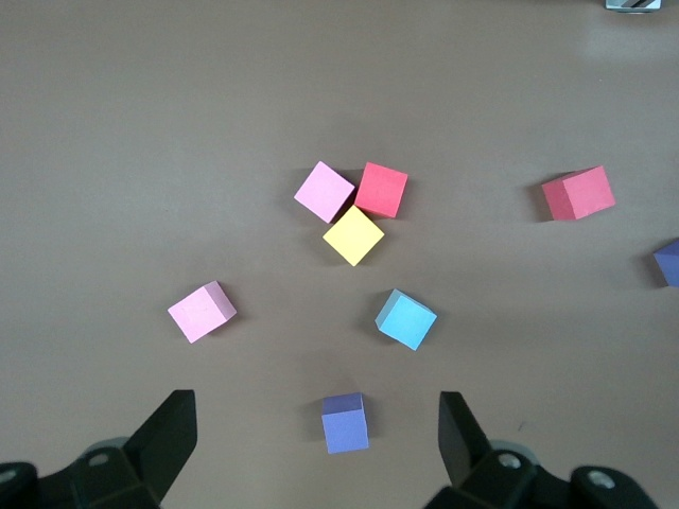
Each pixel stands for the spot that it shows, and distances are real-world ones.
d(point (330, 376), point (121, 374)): 32.8 cm
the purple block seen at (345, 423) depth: 59.2 cm
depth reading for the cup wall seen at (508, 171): Cup wall not visible
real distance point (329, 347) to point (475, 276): 25.3 cm
